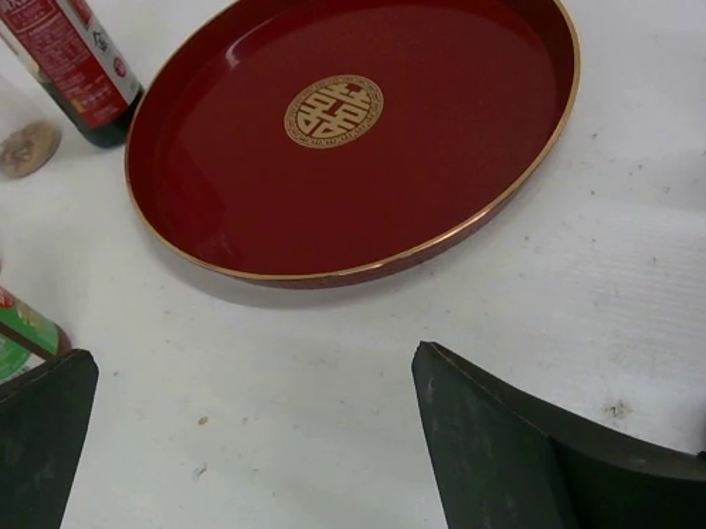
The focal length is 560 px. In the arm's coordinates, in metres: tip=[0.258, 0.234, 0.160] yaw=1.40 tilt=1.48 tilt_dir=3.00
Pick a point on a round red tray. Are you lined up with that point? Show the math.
Round red tray: pixel (362, 109)
Spot straight below the gripper: (365, 489)
Error right in the image ≈ 0.027 m
Error up in the image ≈ 0.243 m
Image right, in the arm's axes = (cos(yaw), sin(yaw)) = (cos(1.40), sin(1.40)) = (0.170, 0.985)
Image up, in the arm's axes = (-sin(yaw), cos(yaw)) = (-0.985, 0.170)
Move = error right · image right + error up · image up = 0.027 · (0.170, 0.985) + 0.243 · (-0.985, 0.170) = (-0.235, 0.068) m
Target = tip + move = (0.258, 0.234) + (-0.235, 0.068) = (0.023, 0.302) m
Length of the move = √((-0.235)² + 0.068²) = 0.245 m
Lined up (within 0.02 m)? 0.245 ≥ 0.02, so no
